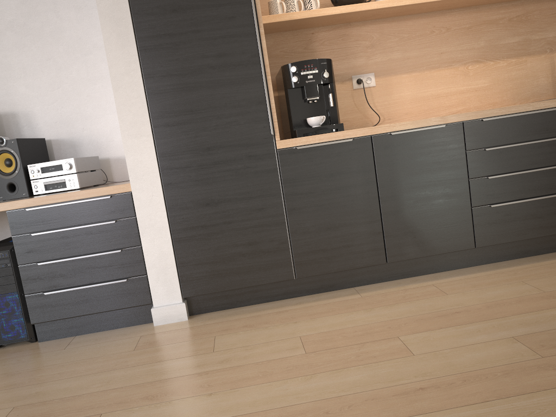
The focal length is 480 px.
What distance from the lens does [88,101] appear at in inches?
115

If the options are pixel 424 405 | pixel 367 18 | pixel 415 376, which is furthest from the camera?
pixel 367 18

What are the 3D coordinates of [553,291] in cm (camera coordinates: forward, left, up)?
(216, -123, -37)

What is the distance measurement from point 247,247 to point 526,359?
1375mm

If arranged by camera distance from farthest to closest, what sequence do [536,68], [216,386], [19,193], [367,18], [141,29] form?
[536,68]
[367,18]
[19,193]
[141,29]
[216,386]

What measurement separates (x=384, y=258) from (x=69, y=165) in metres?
1.78

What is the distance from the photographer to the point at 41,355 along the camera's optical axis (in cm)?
232

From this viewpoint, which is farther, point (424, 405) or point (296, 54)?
point (296, 54)

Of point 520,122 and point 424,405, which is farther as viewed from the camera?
point 520,122

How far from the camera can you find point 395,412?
4.65 ft

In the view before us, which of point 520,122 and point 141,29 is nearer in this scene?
point 141,29

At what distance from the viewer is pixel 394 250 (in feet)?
8.49

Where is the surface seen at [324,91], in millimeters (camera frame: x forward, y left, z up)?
(2603, -251, 633)

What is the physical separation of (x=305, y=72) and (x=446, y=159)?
88 cm

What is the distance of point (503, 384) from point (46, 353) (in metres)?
2.01

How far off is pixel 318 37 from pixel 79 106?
1532 mm

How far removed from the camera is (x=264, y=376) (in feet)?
5.80

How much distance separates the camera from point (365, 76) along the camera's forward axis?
3054 millimetres

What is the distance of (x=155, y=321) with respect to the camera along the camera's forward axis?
2496mm

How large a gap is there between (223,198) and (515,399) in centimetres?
157

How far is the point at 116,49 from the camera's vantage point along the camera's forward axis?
234 cm

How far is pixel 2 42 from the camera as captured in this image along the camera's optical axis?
285 centimetres

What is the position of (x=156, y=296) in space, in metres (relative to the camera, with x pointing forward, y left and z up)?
(2.50, 0.63, -0.46)
